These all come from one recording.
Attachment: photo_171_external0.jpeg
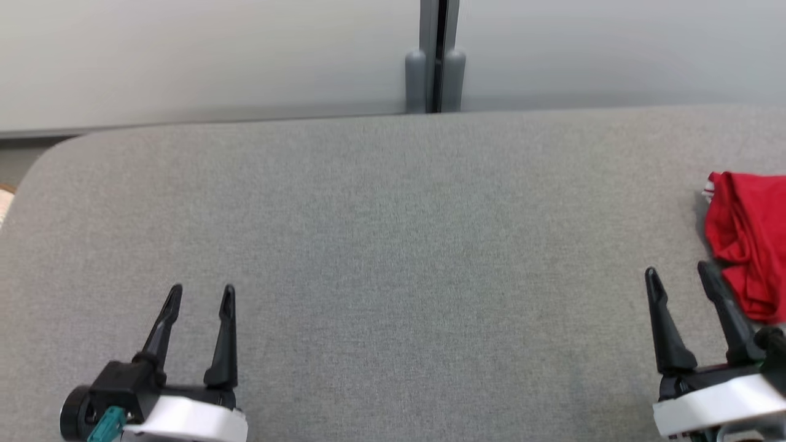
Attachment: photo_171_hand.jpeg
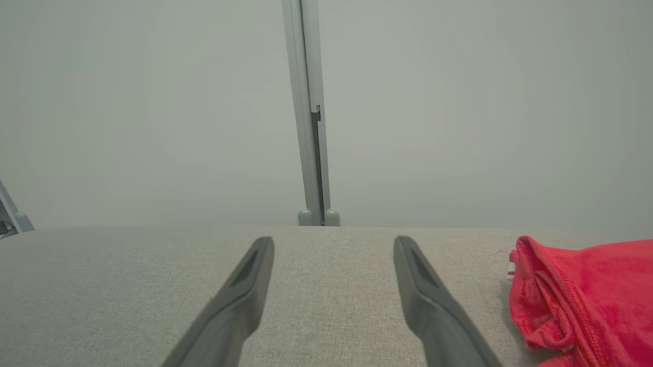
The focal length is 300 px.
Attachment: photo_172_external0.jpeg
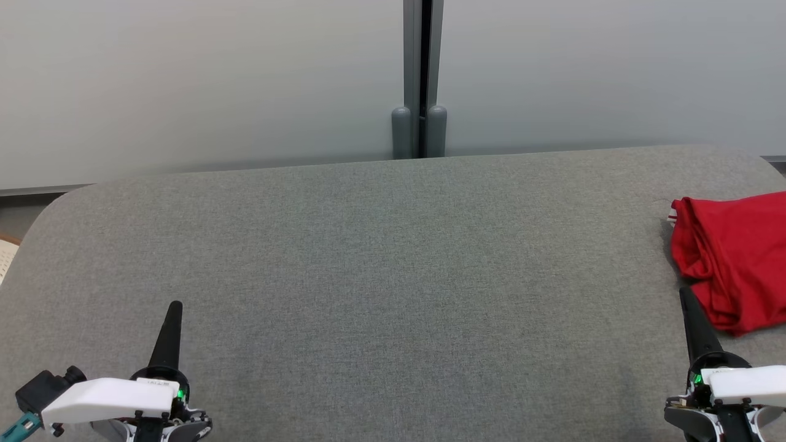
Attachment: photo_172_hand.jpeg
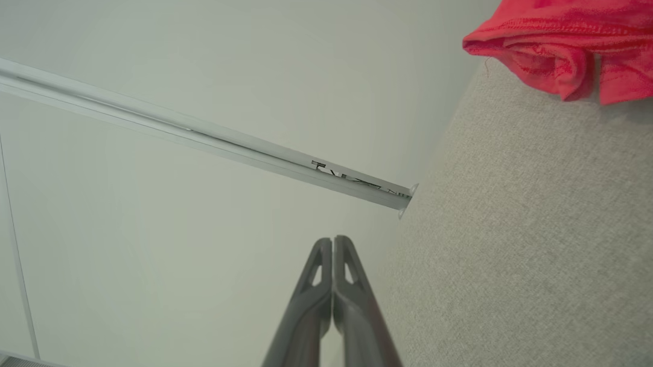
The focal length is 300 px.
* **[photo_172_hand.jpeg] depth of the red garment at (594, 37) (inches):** 5.9
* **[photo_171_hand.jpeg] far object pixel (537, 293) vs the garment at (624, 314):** pixel (537, 293)
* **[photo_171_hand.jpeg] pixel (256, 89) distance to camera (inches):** 28.4
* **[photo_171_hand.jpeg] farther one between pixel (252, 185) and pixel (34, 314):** pixel (252, 185)
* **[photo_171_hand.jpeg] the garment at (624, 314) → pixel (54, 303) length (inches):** 21.3
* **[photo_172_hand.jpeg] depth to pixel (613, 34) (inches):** 5.5
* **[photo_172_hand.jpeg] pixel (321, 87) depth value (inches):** 27.4
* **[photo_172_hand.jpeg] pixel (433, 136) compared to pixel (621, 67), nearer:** pixel (621, 67)
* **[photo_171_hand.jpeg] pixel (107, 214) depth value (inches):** 36.6
